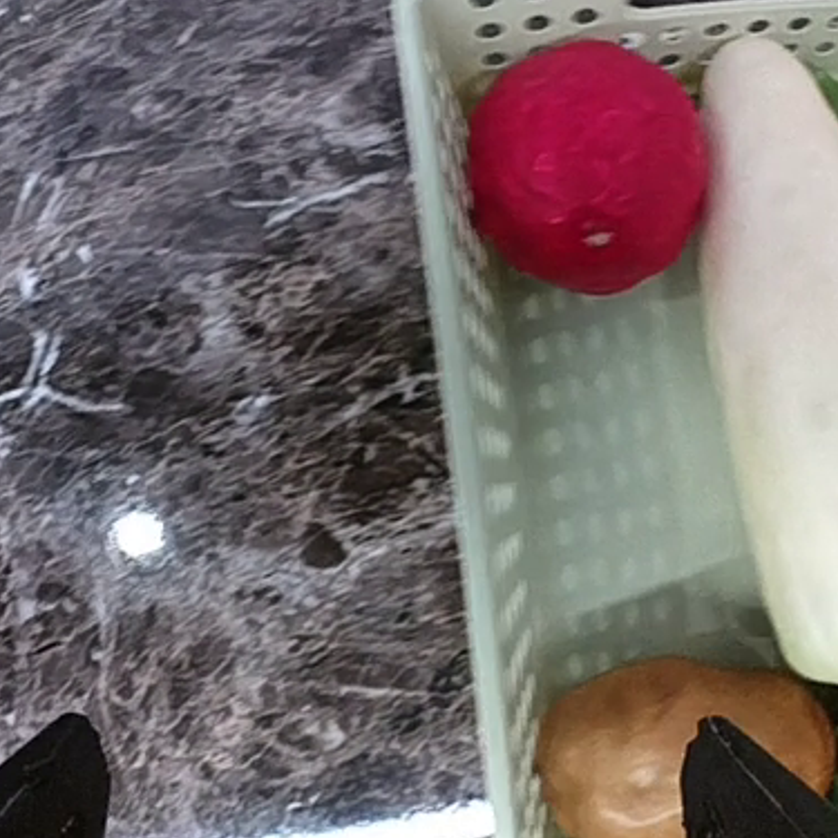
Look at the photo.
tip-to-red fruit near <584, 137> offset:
Right by 47 mm / up by 64 mm / forward by 127 mm.
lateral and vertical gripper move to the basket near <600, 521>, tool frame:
Right by 66 mm / down by 57 mm.
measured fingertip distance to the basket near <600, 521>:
159 mm.
